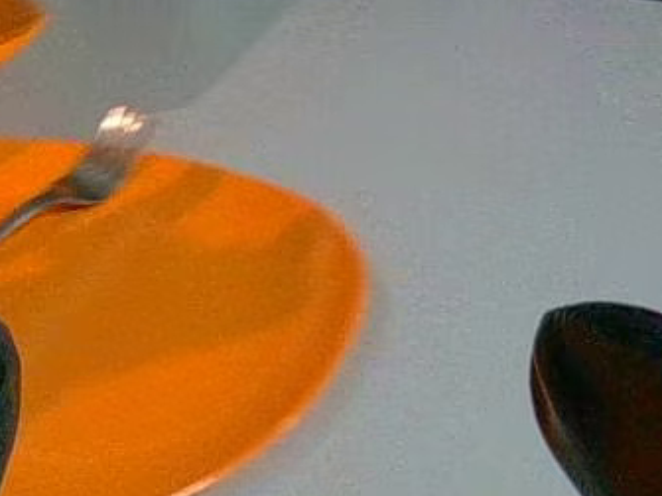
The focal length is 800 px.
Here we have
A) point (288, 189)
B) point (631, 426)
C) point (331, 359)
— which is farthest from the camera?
point (288, 189)

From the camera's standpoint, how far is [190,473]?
22.7 cm

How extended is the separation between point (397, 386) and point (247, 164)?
16.1 cm

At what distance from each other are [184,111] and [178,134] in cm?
3.0

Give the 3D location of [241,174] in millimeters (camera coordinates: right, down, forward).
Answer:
(-44, -36, 383)

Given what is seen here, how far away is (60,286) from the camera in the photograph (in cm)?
29.3

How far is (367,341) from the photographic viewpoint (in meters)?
0.29

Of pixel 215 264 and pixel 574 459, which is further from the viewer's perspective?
pixel 215 264

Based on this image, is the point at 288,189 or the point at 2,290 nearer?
the point at 2,290

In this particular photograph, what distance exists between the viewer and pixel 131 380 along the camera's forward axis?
0.845 feet

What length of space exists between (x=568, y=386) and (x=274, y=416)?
0.16 meters

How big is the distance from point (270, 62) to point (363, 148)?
0.12m

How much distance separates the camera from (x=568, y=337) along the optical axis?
0.325ft

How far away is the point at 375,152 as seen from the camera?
1.374ft

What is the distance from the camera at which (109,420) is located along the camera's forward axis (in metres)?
0.24

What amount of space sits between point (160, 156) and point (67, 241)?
69mm

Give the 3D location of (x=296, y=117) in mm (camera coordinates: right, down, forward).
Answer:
(-20, -72, 442)

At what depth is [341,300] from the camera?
29.5 centimetres

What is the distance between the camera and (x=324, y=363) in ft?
0.88

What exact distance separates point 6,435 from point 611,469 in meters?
0.07

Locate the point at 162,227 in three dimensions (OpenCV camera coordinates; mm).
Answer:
(-71, -9, 329)

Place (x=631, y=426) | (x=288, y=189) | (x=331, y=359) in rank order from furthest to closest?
(x=288, y=189) > (x=331, y=359) > (x=631, y=426)

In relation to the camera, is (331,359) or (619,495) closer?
(619,495)
